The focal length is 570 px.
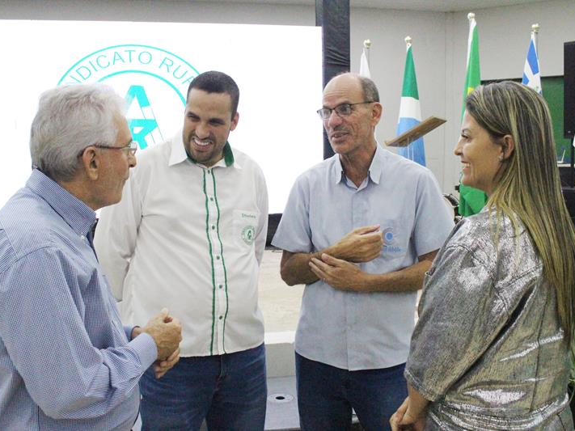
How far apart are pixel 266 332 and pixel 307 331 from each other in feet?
4.34

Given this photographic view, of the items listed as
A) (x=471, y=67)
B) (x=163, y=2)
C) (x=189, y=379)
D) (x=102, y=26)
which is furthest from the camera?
(x=163, y=2)

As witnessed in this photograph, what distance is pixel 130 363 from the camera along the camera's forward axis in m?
1.11

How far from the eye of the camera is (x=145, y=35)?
17.9 feet

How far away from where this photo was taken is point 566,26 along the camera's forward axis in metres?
8.64

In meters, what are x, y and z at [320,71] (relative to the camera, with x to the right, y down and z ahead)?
(0.35, -1.52, 6.04)

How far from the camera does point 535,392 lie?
43.6 inches

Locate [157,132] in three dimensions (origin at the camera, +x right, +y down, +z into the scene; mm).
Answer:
(-1259, -805, 5481)

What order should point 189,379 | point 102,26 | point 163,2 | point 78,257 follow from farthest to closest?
point 163,2 > point 102,26 > point 189,379 > point 78,257

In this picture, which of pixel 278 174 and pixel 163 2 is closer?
pixel 278 174

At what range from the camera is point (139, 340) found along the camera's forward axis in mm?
1169

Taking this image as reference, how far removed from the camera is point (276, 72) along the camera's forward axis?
6.04 m

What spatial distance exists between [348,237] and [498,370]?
63 cm

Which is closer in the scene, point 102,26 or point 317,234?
point 317,234

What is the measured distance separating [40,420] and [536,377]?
0.94m

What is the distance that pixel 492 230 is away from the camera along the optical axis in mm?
1086

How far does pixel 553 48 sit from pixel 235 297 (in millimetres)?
8568

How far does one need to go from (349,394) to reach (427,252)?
49 centimetres

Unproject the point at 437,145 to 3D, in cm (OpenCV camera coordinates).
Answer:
(247, -116, 940)

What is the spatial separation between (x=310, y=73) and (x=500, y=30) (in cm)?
450

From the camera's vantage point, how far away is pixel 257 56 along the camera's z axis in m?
6.05

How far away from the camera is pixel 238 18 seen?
8.53 metres

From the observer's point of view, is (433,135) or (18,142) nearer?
(18,142)
